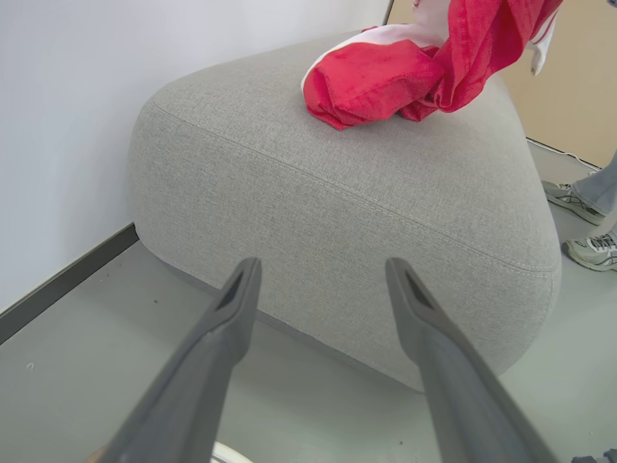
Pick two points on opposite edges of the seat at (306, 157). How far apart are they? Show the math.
Physical size ≈ 47.3 cm
Endpoints: (164, 86), (560, 285)
Apparent size = √((560 − 164)² + (285 − 86)²) = 443 px
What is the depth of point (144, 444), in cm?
5.1
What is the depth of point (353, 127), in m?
0.34
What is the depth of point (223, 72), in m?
0.39
